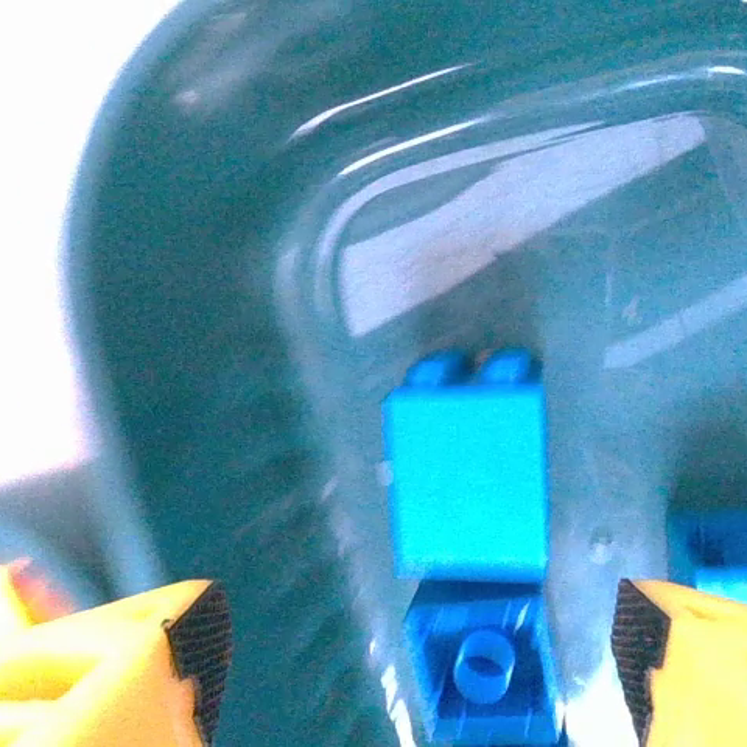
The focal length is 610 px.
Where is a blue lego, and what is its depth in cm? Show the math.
Position in the image: (478, 637)
Edges: (413, 662), (553, 662)
Apparent size = 553 − 413 = 140 px
Real size ≈ 3.3 cm
Distance from the camera = focal length × real size ÷ apparent size = 610 × 3.3 ÷ 140 = 14.4 cm
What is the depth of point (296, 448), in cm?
15.6
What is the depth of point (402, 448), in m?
0.127
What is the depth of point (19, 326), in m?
0.183
